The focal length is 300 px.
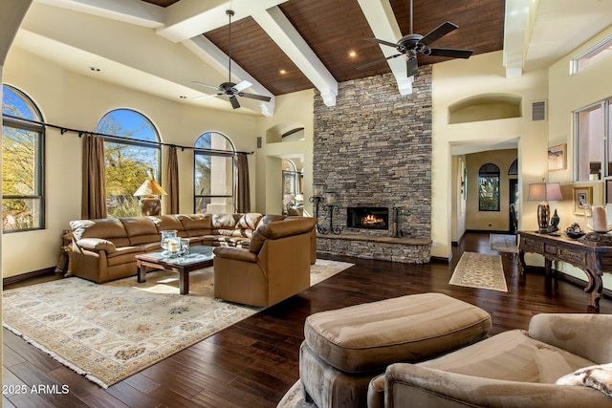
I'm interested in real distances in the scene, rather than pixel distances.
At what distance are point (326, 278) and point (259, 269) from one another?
1.79 meters

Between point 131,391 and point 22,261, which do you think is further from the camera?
point 22,261

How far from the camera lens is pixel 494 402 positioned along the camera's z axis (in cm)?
92

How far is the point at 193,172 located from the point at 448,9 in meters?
6.50

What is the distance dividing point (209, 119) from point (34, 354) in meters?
6.67

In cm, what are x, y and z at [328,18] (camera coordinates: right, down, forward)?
(42, -346, 556)

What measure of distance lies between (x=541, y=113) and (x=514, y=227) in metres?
6.51

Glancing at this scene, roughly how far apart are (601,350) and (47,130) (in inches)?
287

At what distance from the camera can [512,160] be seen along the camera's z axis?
433 inches

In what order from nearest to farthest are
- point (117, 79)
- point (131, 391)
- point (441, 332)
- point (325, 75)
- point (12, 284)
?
point (441, 332)
point (131, 391)
point (12, 284)
point (117, 79)
point (325, 75)

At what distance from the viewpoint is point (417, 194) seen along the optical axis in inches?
260

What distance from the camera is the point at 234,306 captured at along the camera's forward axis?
3.66 m

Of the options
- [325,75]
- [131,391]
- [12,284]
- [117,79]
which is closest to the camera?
[131,391]

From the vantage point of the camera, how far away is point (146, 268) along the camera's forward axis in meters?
5.07

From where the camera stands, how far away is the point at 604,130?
14.0 feet

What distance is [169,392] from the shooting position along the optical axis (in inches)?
81.6

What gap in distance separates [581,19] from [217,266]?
565 cm

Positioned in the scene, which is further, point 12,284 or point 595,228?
point 12,284

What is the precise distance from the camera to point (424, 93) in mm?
6484

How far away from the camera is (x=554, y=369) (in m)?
1.40

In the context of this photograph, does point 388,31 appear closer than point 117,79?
Yes

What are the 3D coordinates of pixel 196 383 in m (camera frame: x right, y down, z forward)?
(-0.80, 1.31, 2.17)

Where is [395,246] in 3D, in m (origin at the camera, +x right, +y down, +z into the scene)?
(1.91, 0.92, 6.37)
